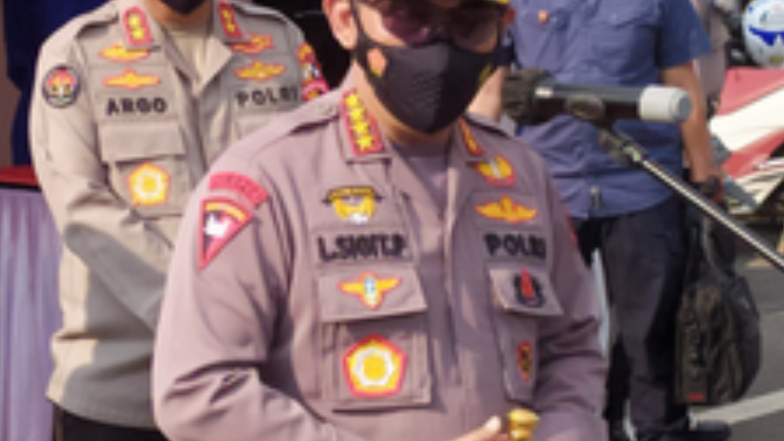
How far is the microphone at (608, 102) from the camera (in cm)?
384.0
